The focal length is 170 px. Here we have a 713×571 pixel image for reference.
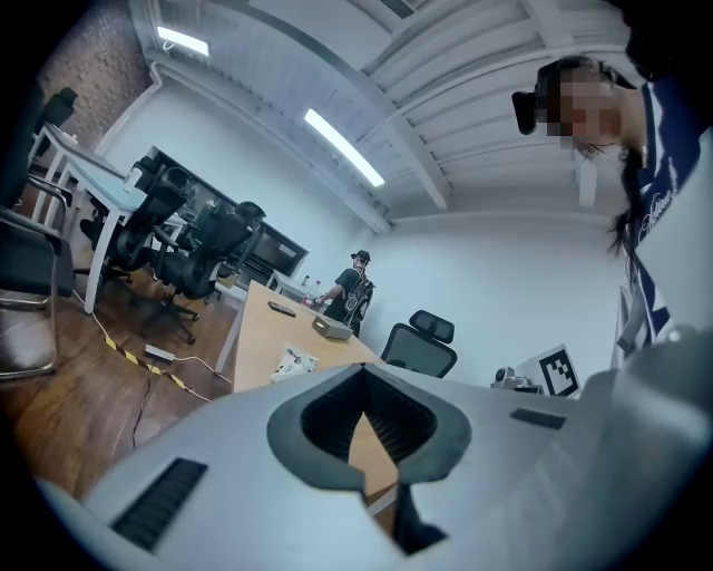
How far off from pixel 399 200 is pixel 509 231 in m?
2.04

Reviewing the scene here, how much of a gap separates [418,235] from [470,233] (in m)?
0.81

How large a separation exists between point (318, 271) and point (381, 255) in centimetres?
126.8

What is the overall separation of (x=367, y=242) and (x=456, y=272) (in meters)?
1.98

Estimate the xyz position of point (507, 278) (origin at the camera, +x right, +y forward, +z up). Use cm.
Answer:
(141.7, 130.6, 5.2)

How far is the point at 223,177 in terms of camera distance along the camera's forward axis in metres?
2.05

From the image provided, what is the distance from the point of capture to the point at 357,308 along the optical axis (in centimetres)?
177.1

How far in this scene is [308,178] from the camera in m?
2.79

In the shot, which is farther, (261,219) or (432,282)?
(432,282)

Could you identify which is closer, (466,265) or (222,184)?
(466,265)

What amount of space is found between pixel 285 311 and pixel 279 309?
0.126 feet

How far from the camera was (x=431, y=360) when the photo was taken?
1087mm

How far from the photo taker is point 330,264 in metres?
3.31

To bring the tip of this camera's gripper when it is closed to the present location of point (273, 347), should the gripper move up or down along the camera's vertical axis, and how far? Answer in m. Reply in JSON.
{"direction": "down", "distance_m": 0.130}

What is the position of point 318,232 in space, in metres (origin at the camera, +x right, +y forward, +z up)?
(-0.800, 3.100, 0.985)

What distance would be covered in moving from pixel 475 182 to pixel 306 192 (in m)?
2.76

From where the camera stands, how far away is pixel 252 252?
9.823 feet

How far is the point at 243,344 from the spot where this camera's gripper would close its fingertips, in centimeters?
39.5

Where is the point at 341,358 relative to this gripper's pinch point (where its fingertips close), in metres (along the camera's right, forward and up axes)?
(-0.084, 0.550, -0.258)

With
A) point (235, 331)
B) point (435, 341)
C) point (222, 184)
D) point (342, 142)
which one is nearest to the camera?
point (235, 331)

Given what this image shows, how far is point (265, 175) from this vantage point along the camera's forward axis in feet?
7.89

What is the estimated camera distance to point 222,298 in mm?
2103

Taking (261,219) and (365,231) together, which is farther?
(365,231)

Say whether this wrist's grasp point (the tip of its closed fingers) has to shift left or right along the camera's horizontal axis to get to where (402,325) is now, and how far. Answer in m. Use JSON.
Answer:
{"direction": "right", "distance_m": 0.337}

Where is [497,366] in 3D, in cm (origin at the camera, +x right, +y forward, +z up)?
(112.9, 106.6, -68.0)

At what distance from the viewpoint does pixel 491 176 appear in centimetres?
153.7

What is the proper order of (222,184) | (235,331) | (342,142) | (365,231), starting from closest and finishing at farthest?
(235,331) < (342,142) < (222,184) < (365,231)
